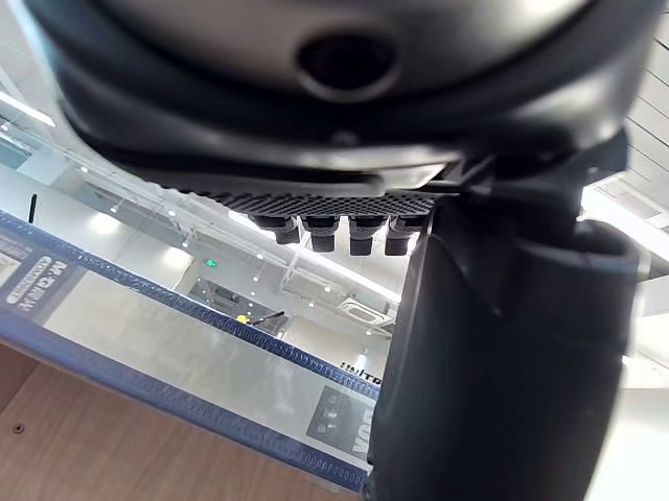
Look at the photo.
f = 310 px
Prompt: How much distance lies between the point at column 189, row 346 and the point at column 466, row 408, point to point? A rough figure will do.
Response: 0.16 m.

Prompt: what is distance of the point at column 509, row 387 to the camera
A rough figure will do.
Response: 0.05 m.

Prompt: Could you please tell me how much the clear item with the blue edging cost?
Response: I'm sorry, but its price can't be told from the photo.

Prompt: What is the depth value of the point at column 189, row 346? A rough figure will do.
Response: 0.17 m.

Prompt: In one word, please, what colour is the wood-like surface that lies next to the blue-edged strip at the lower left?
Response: Brown

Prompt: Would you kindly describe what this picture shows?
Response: The picture shows a tilted, upward view of a bright indoor space with ceiling lights, with blurry black and grey equipment close to the camera, a clear panel with blue edging, and a brown wood-like surface at the lower left.

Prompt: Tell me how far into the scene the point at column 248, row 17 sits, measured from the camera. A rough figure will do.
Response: 0.04 m.

